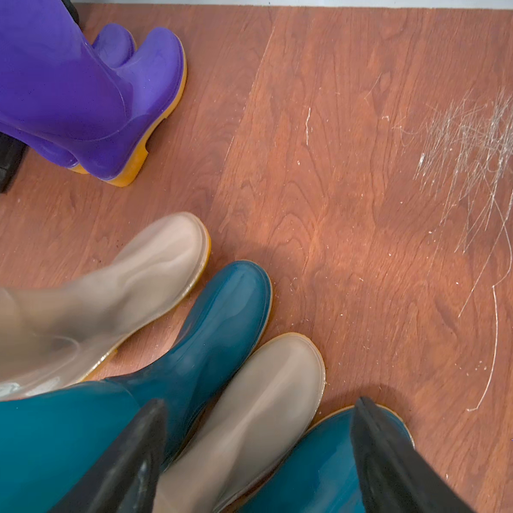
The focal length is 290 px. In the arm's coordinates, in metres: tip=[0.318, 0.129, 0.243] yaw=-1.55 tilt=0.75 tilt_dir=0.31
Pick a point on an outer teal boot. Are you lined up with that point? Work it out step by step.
Outer teal boot: at (315, 483)
Going straight down, the gripper lands at: (312, 361)
Error right in the picture ≈ 0.001 m
Error up in the picture ≈ -0.089 m
Picture right, in the arm's axes = (cos(yaw), sin(yaw)) = (cos(-1.55), sin(-1.55)) = (0.021, -1.000)
Picture up, in the arm's axes = (-sin(yaw), cos(yaw)) = (1.000, 0.021)
Move = error right · picture right + error up · picture up = 0.001 · (0.021, -1.000) + (-0.089) · (1.000, 0.021) = (-0.089, -0.003) m
Target = tip + move = (0.318, 0.129) + (-0.089, -0.003) = (0.229, 0.126) m
Length of the move = √((-0.089)² + (-0.003)²) = 0.089 m
Lined up (within 0.02 m)? 0.089 ≥ 0.02, so no
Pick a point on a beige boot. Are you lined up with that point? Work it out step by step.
Beige boot: at (261, 415)
Going straight down, the gripper lands at: (312, 361)
Error right in the picture ≈ -0.044 m
Error up in the picture ≈ -0.043 m
Picture right, in the arm's axes = (cos(yaw), sin(yaw)) = (cos(-1.55), sin(-1.55)) = (0.021, -1.000)
Picture up, in the arm's axes = (-sin(yaw), cos(yaw)) = (1.000, 0.021)
Move = error right · picture right + error up · picture up = -0.044 · (0.021, -1.000) + (-0.043) · (1.000, 0.021) = (-0.044, 0.043) m
Target = tip + move = (0.318, 0.129) + (-0.044, 0.043) = (0.274, 0.172) m
Length of the move = √((-0.044)² + 0.043²) = 0.062 m
Lined up (within 0.02 m)? 0.062 ≥ 0.02, so no
